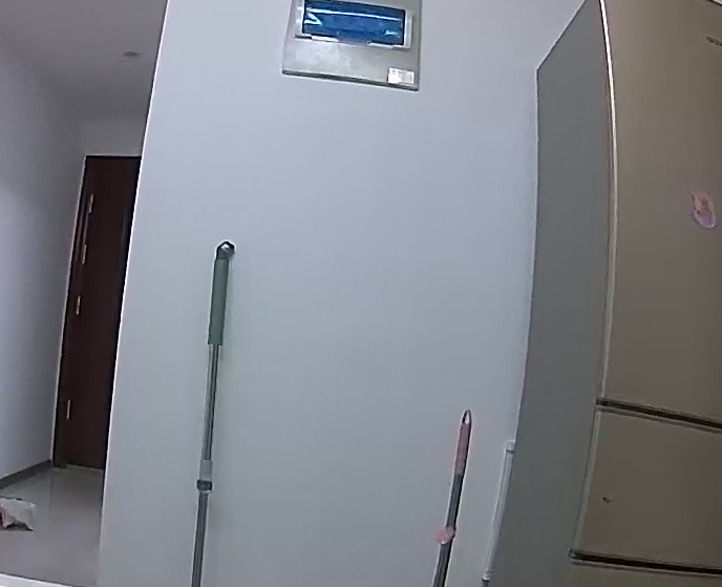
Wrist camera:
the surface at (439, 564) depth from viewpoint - 1.11 m
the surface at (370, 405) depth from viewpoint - 1.47 m
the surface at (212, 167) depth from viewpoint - 1.51 m
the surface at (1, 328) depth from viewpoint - 3.19 m
